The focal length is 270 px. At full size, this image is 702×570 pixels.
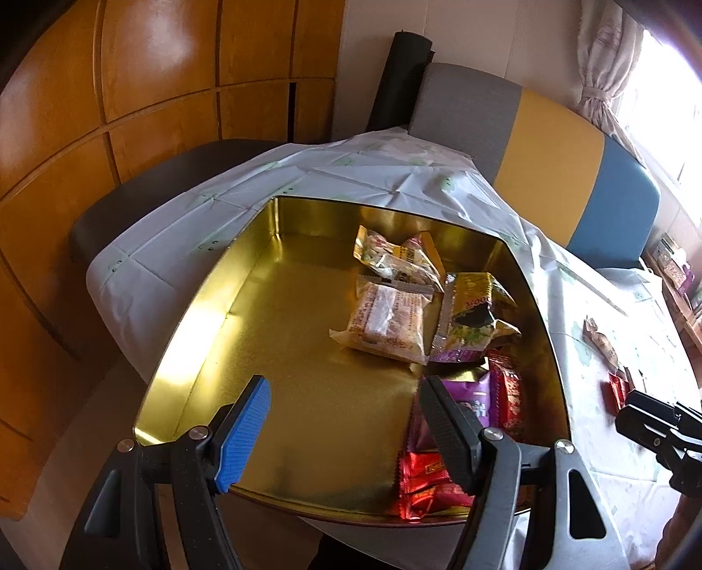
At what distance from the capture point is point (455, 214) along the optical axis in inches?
14.99

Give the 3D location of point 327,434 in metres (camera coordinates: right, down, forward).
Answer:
(-0.012, 0.087, 0.168)

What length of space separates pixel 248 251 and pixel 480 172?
0.919 metres

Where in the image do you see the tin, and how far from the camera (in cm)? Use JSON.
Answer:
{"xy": [246, 333], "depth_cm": 21.4}

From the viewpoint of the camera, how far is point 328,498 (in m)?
0.138

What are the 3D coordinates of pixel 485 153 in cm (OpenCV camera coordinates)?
(50.5, -54.9, 76.4)

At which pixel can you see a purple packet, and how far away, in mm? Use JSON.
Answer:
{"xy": [472, 395], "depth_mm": 156}

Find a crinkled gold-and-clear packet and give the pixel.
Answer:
[395,259]

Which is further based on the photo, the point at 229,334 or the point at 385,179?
the point at 385,179

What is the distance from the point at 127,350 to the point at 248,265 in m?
0.155

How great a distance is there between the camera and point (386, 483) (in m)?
0.147

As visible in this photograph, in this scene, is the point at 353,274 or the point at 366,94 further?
the point at 366,94

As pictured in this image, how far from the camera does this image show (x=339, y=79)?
104.0 cm

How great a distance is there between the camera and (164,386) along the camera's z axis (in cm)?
13.7

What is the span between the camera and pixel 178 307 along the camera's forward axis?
8.96 inches

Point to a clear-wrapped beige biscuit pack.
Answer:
(386,322)

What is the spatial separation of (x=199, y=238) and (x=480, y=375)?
0.348 metres

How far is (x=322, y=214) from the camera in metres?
0.288

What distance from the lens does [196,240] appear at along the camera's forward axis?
29.6 cm

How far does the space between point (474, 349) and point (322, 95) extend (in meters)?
1.371

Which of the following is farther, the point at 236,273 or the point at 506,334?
the point at 236,273
